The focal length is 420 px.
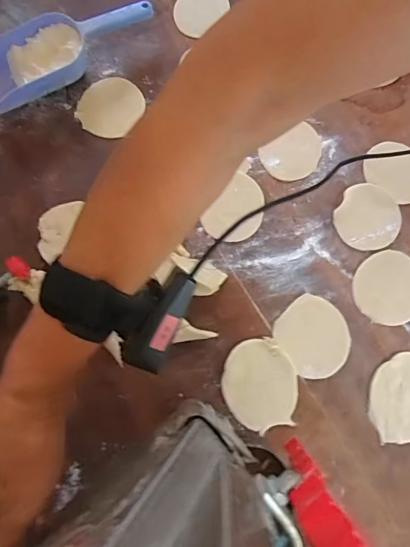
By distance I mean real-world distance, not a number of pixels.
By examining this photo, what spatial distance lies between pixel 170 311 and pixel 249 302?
196 millimetres

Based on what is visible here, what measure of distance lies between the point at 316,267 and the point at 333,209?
0.241 ft

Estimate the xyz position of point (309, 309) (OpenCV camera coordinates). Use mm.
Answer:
(121, 31, 477)

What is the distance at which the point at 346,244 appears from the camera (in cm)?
48.3

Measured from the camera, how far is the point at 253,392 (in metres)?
0.469

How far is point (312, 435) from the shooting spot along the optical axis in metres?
0.469

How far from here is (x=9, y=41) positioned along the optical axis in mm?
478

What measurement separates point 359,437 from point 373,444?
0.049 ft

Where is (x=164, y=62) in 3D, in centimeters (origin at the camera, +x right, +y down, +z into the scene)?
(-5.2, -28.8, 51.2)

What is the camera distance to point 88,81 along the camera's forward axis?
0.510 metres

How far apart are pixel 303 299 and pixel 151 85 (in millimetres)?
324

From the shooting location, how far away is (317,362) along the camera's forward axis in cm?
47.3

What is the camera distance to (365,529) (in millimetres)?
466

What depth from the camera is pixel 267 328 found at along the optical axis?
478mm

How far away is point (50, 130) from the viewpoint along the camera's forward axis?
1.655 feet

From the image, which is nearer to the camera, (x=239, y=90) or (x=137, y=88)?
(x=239, y=90)

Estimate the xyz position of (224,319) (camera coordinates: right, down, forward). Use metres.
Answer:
(0.026, 0.041, 0.482)

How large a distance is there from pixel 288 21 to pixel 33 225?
399 millimetres

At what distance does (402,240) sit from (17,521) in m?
0.436
